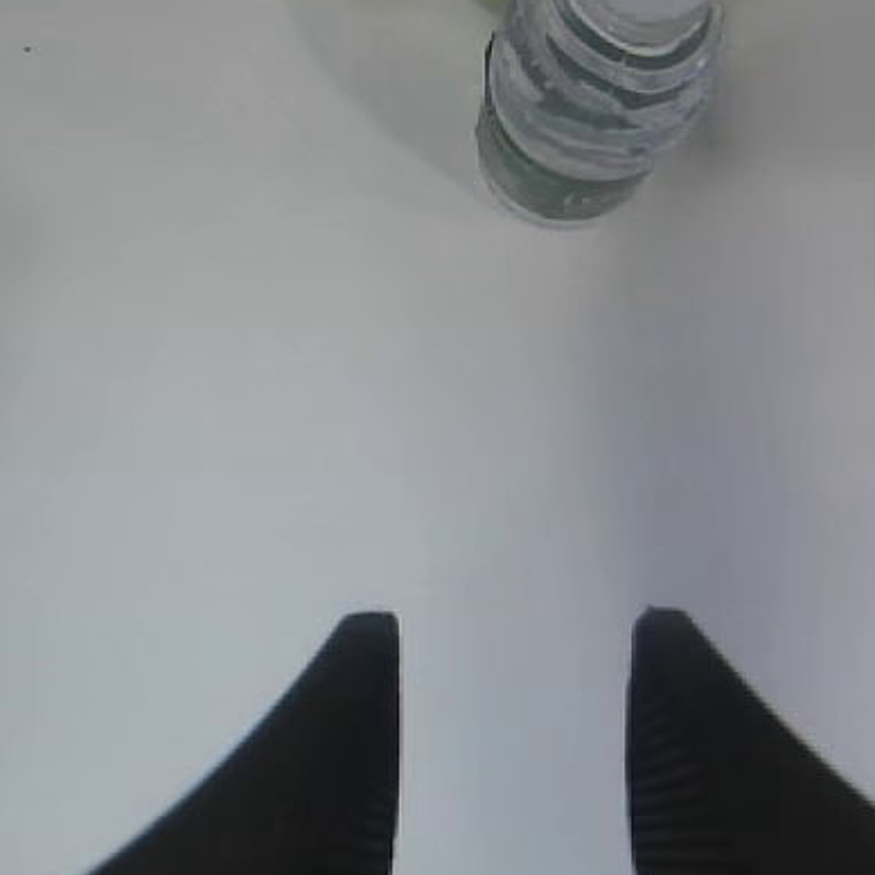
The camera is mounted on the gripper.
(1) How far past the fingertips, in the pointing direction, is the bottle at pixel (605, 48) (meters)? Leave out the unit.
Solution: 0.17
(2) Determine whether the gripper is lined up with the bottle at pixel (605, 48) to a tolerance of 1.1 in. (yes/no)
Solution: No.
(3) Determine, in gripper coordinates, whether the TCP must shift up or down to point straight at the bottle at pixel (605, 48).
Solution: up
